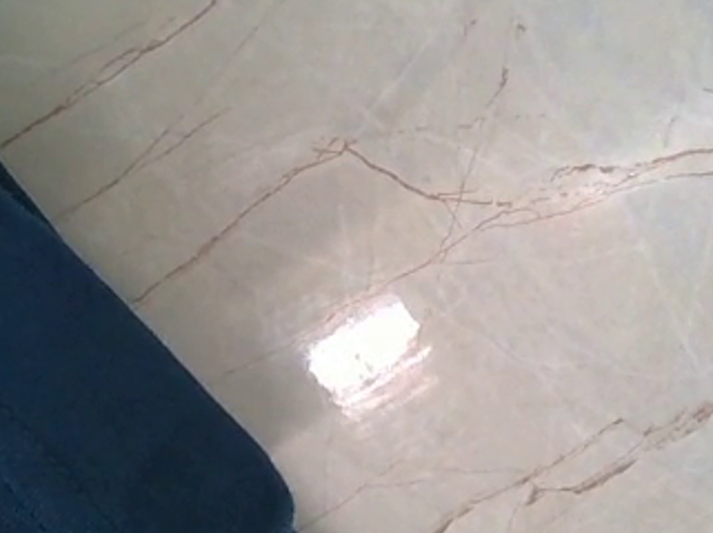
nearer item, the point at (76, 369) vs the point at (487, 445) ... The point at (76, 369).
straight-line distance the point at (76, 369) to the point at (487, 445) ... 7 cm.
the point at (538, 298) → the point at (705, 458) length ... 5 cm.
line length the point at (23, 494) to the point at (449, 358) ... 7 cm.
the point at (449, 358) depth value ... 14 cm.
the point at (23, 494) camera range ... 12 cm.
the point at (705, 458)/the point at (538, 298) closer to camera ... The point at (538, 298).
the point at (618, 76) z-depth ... 13 cm.
